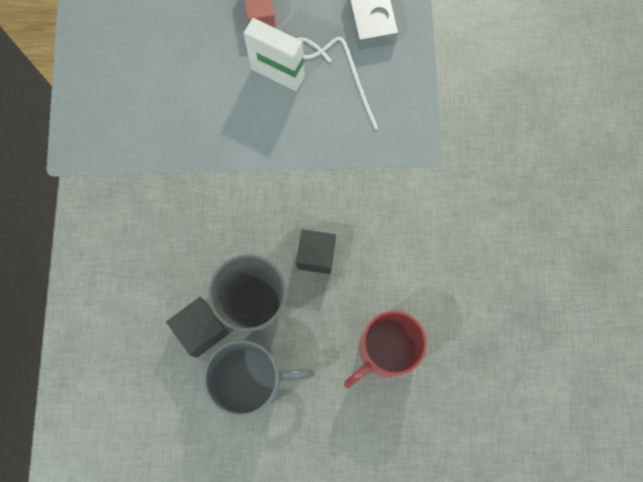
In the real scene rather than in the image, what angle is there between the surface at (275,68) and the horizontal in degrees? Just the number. 90
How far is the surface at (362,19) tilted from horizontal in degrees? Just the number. 1
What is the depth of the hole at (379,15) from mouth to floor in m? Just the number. 0.006
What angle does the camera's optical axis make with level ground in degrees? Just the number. 77
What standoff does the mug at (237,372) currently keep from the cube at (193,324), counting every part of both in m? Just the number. 0.018
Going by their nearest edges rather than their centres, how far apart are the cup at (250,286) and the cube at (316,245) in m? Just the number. 0.034
